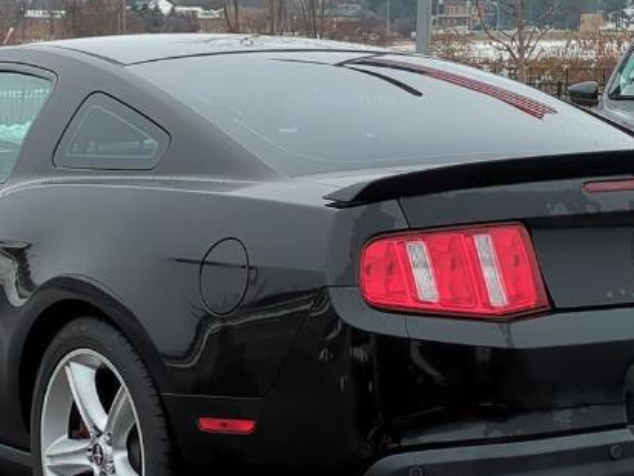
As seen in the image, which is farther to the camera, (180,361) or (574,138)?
(574,138)

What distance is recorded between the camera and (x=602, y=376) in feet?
13.0

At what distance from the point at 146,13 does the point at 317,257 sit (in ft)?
218

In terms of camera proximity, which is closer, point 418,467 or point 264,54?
point 418,467

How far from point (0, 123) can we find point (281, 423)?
1.82 meters

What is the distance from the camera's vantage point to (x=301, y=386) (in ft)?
12.8

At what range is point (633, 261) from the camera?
4087 millimetres

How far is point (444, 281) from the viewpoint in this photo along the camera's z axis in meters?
3.88

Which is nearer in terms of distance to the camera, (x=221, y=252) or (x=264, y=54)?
(x=221, y=252)

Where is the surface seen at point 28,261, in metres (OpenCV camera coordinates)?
(-0.81, 0.07, 4.69)

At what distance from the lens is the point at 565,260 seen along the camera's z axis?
13.2 feet

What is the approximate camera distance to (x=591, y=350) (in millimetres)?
3921

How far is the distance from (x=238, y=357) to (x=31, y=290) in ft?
2.91

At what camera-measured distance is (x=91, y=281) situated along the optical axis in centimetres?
441

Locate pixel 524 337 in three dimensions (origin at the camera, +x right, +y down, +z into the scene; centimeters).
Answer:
(48, 23, 387)

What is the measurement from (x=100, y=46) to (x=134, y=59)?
0.24 metres

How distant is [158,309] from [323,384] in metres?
0.55

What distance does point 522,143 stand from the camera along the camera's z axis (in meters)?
4.86

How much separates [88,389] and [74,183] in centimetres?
61

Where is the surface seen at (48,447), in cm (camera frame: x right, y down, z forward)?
(-76, 59, 466)

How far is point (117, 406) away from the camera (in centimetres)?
443
